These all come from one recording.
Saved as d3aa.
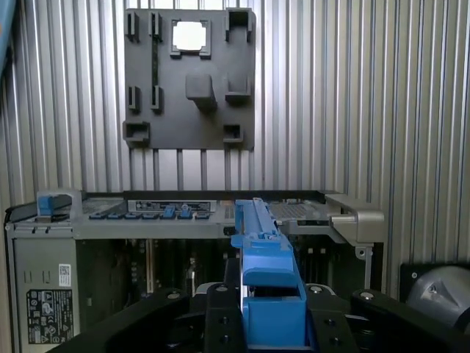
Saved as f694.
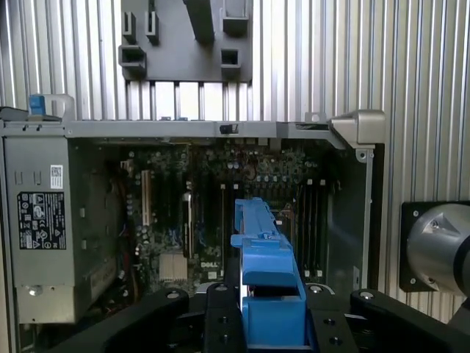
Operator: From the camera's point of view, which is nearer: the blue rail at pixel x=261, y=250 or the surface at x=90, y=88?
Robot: The blue rail at pixel x=261, y=250
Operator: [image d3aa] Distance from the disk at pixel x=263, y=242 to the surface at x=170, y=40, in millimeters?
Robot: 423 millimeters
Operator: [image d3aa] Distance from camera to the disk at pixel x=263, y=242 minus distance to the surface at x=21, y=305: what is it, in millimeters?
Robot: -189 millimeters
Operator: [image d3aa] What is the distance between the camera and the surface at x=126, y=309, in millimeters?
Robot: 98 millimeters
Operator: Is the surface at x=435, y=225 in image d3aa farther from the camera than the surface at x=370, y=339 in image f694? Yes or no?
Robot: Yes
